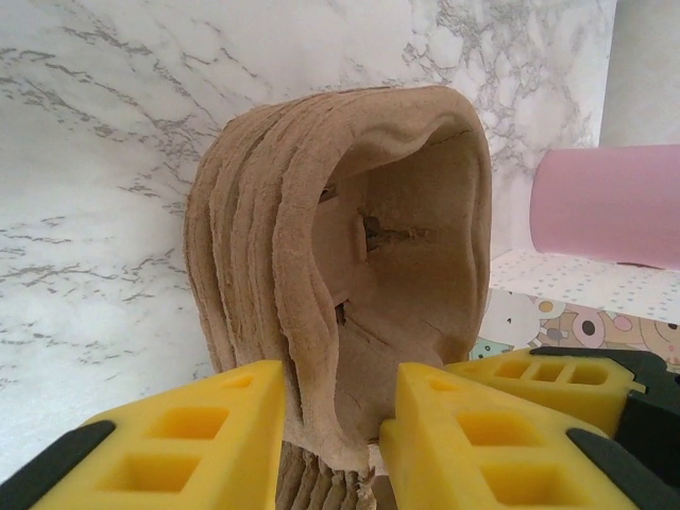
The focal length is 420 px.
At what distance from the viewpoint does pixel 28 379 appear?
0.121m

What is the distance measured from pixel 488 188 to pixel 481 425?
0.102 m

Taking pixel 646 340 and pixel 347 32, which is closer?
pixel 347 32

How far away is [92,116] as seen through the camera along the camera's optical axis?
0.124m

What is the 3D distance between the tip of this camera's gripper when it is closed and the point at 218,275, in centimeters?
4.1

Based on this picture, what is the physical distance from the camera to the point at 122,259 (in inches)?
5.35

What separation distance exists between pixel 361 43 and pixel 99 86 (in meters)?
0.125

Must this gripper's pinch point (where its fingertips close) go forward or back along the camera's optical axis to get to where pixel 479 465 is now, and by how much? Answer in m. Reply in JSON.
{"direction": "back", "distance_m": 0.041}

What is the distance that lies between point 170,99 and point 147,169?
0.083 feet

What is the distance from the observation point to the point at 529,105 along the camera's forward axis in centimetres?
36.1

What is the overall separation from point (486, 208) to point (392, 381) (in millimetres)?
71

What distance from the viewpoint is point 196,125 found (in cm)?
14.8

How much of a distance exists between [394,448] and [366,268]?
0.242 feet

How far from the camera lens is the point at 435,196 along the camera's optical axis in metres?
0.153

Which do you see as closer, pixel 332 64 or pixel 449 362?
pixel 449 362

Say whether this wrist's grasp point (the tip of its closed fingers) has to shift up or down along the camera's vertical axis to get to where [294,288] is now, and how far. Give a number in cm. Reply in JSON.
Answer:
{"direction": "up", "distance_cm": 2.2}

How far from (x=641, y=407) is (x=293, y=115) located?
4.63 inches

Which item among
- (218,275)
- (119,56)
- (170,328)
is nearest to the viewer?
(218,275)

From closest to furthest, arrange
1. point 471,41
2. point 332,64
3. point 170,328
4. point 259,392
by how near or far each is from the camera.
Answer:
point 259,392 → point 170,328 → point 332,64 → point 471,41

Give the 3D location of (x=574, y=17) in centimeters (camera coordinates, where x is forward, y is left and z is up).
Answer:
(41.1, -23.5, 23.5)

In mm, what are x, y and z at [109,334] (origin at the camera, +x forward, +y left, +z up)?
(136, 75, -27)

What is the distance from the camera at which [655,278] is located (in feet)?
0.893

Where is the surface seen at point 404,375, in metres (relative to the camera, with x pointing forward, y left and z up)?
(0.085, -0.013, -0.025)

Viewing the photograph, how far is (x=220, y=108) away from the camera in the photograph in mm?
153

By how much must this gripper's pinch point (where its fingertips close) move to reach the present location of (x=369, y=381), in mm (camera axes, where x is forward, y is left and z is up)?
(45, -9, -14)

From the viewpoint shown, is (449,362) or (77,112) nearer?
(77,112)

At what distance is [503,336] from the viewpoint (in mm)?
277
